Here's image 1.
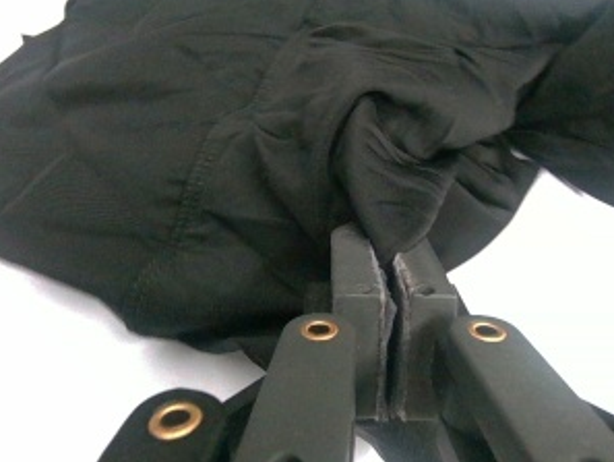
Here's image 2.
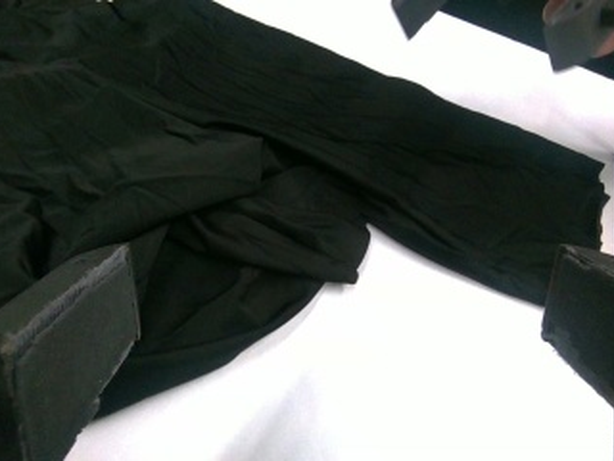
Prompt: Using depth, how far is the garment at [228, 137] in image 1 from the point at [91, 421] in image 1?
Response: 4.2 inches

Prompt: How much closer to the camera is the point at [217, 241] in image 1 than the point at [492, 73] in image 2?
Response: 9.9 inches

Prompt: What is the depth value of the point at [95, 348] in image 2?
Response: 2.8 inches

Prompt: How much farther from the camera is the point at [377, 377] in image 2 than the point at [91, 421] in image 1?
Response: 2.0 inches

